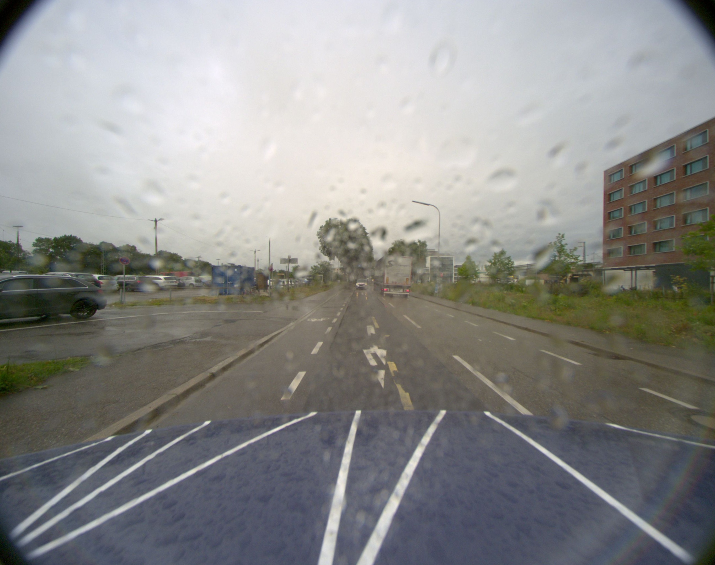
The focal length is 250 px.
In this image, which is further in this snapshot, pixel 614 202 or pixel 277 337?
pixel 614 202

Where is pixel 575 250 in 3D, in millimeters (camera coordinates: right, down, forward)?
(17500, -2805, 20268)

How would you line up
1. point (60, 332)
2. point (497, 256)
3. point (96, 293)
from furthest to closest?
point (497, 256) → point (96, 293) → point (60, 332)

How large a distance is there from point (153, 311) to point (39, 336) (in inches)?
207

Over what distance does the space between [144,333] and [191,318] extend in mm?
3086

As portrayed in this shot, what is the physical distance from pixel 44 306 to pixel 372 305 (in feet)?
43.9

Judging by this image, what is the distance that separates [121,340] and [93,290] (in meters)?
4.15

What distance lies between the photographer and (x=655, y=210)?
34123 mm

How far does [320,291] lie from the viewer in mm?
30762

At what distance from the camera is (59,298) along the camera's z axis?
25.7 ft

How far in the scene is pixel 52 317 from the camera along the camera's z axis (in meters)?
7.69

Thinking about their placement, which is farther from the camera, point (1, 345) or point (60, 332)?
point (60, 332)

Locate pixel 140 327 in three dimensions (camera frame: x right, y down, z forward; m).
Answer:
(-7.21, 1.40, 8.29)

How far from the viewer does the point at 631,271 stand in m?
37.3

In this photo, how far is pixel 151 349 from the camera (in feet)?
19.2

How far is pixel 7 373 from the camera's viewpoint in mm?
3888

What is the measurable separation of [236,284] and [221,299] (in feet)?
8.64

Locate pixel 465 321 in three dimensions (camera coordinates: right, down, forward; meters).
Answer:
(4.43, 1.50, 10.48)

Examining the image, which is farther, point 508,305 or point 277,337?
point 508,305

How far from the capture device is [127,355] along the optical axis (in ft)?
17.8

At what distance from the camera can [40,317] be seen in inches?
294

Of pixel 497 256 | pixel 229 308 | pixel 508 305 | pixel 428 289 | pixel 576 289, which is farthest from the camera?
pixel 497 256

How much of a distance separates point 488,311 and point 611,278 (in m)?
42.3
